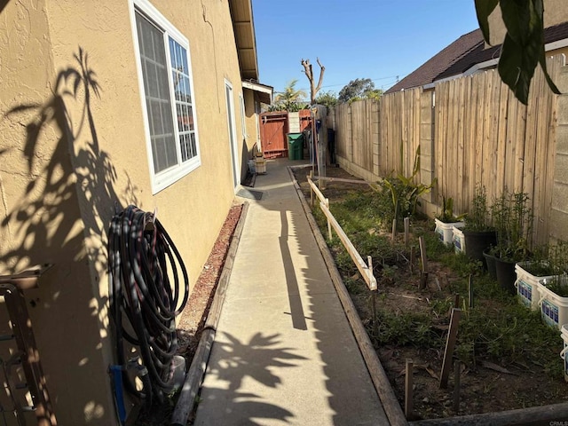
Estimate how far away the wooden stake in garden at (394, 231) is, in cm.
627.0
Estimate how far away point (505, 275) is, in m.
4.23
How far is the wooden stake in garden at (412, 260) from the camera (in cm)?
506.2
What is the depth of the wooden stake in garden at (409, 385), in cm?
264.3
